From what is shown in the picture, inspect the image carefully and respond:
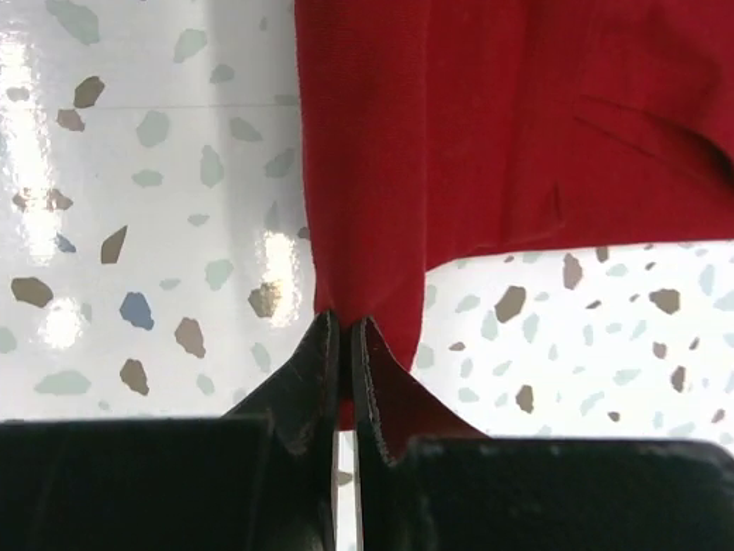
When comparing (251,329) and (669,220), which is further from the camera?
(669,220)

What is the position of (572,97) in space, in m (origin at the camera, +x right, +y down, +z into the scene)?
(0.096, -0.083, 0.257)

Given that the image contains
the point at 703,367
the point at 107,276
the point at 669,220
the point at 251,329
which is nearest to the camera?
the point at 107,276

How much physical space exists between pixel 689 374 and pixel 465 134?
225mm

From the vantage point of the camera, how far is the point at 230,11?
0.211 meters

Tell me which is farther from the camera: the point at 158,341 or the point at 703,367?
the point at 703,367

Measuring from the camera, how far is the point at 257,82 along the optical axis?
0.730 feet

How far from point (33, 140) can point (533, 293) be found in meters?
0.242

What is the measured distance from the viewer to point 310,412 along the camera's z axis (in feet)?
0.273

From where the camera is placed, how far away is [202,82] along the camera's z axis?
21.7 centimetres

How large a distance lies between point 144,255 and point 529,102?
18.4 cm

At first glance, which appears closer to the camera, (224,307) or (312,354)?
(312,354)

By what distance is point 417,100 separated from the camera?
0.585ft

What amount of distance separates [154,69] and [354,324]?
143 mm

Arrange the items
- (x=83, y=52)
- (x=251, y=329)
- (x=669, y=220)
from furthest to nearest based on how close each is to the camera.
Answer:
(x=669, y=220) → (x=251, y=329) → (x=83, y=52)

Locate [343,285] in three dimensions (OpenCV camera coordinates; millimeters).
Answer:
(-7, 3, 157)

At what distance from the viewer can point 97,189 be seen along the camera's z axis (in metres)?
0.218

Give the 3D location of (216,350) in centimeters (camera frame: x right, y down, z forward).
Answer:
(-7.0, 3.4, 25.5)

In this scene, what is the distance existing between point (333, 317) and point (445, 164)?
129 mm

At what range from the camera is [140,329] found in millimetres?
242

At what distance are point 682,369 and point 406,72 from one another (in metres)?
0.281

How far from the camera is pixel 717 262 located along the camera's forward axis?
32.7cm

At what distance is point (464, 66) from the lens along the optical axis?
0.236 metres
